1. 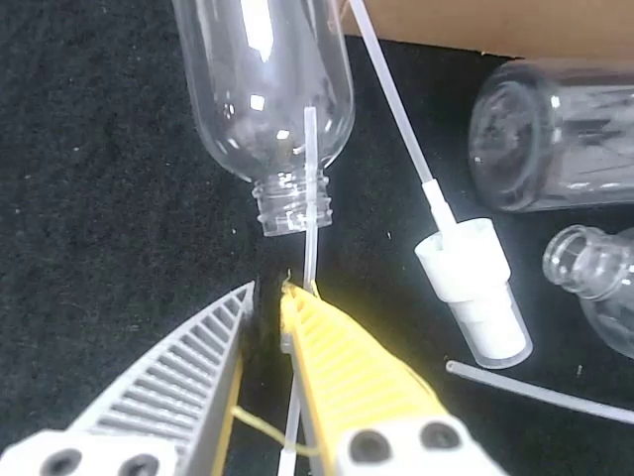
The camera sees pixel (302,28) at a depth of 11.6 centimeters.
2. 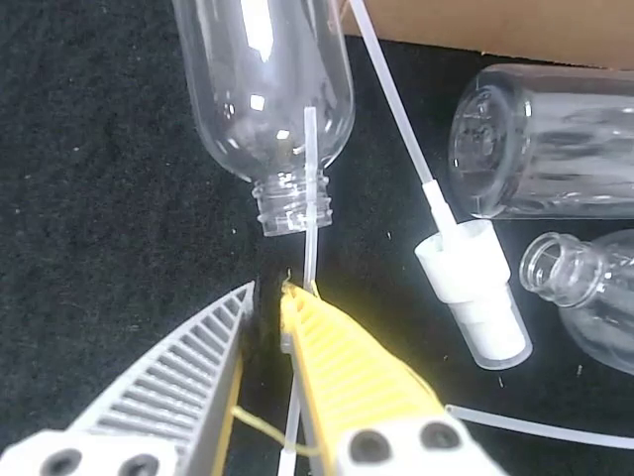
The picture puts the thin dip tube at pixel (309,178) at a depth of 11.5 centimeters.
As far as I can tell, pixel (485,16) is 13.4 centimeters from the camera.
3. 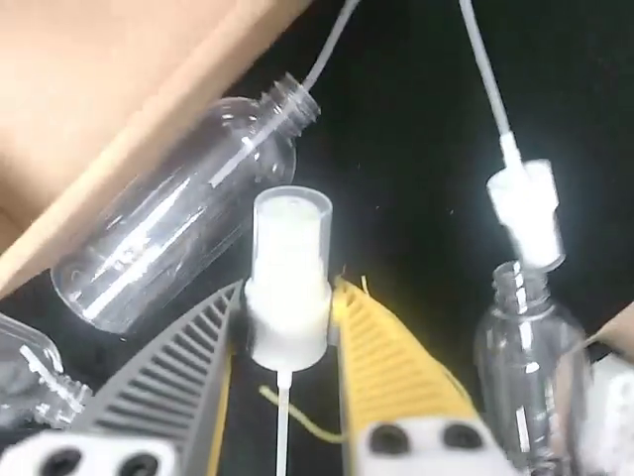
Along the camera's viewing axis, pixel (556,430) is 19.7 centimeters out.
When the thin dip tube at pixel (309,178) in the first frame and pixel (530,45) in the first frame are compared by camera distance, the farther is pixel (530,45) in the first frame.
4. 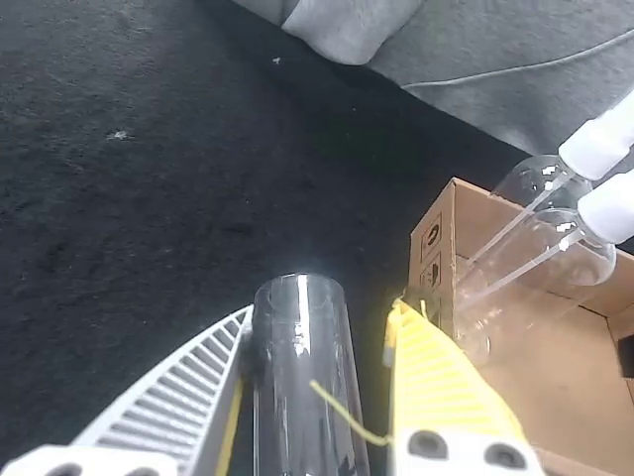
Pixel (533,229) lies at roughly 22.9 centimeters from the camera.
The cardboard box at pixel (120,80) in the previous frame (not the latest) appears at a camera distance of 19.4 centimeters.
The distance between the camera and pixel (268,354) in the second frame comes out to 14.2 centimeters.
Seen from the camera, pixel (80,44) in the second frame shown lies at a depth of 14.8 centimeters.
